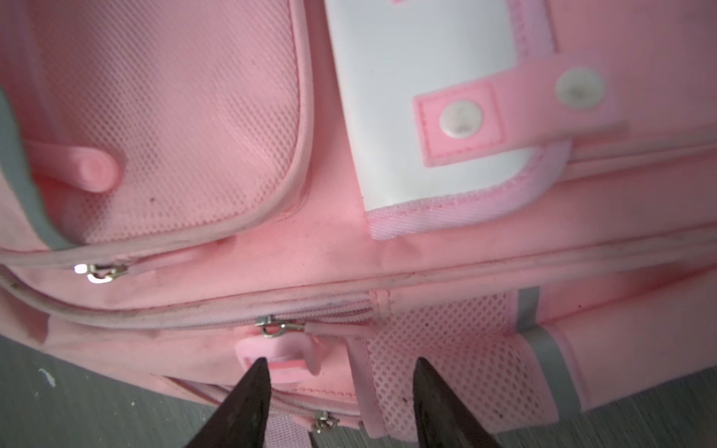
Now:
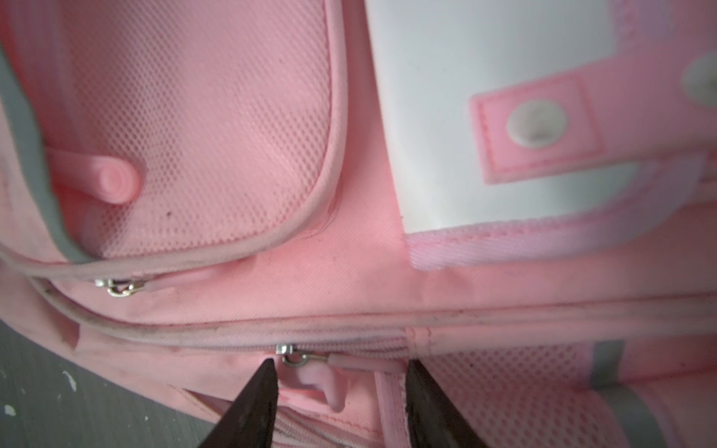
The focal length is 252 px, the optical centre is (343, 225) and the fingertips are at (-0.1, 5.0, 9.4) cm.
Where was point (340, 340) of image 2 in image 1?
[314, 307]
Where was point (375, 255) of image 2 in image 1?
[341, 231]
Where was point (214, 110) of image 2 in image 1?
[191, 105]
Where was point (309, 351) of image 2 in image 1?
[286, 319]
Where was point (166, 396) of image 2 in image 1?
[148, 382]
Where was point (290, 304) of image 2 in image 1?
[269, 278]
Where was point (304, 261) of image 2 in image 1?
[280, 240]
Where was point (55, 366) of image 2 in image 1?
[30, 365]
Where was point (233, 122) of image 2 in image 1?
[210, 116]
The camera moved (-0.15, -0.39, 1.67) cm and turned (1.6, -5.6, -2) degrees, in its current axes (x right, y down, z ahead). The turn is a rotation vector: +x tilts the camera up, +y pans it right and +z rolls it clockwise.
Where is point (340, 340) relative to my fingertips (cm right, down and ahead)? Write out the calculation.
In image 1: (314, 307)
Lens distortion: small
Without the rotation = (314, 307) rotated by (-1.6, 5.6, 2) degrees = (336, 314)
Parallax in y = 314 - 340 = -26 px
Pixels from centre = 314 - 225 = 89 px
Depth = (focal length × move down - pixels from centre × move ahead) / parallax = (252 × (-0.39) - 89 × 1.67) / (-26) = (-98.28 - 148.63) / (-26) = -246.91 / (-26) = 9.5 cm
Right of the camera ≈ -0.1 cm
Down from the camera ≈ 4.1 cm
From the fingertips = (right, down, depth) - fingertips = (-0.1, 4.1, 9.5) - (-0.1, 5.0, 9.4) = (0.0, -0.9, 0.1) cm
Between the fingers? maybe
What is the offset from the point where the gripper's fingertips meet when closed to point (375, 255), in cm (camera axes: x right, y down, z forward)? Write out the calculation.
In image 1: (341, 231)
Lens distortion: small, but non-square pixels can throw off triangulation
Depth ≈ 8.8 cm
Right of the camera = (x - centre x) × depth / focal length = (375 - 343) × 8.8 / 252 = 1.1 cm
Down from the camera = (y - centre y) × depth / focal length = (255 - 225) × 8.8 / 252 = 1.0 cm
From the fingertips = (right, down, depth) - fingertips = (1.1, 1.0, 8.8) - (-0.1, 5.0, 9.4) = (1.2, -4.0, -0.6) cm
Between the fingers? no
